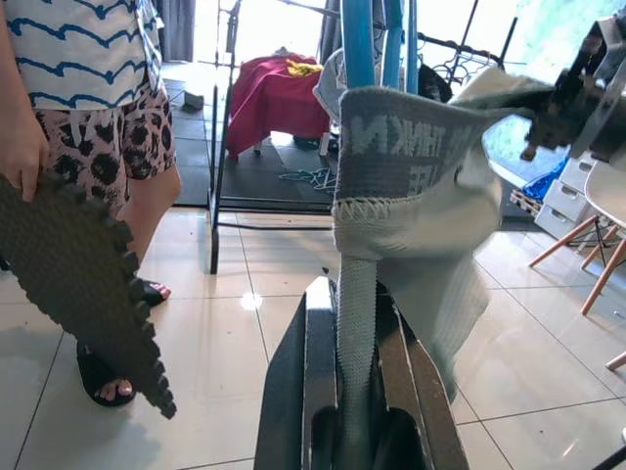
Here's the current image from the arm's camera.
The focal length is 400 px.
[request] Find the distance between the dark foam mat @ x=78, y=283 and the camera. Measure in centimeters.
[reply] 63.3
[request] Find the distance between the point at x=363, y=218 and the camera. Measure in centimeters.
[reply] 7.3
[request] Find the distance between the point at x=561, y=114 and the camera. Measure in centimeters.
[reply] 27.1
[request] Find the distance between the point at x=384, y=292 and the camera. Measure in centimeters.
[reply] 8.5
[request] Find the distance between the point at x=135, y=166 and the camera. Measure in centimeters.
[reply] 87.4
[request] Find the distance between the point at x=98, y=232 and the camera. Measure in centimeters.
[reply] 54.9
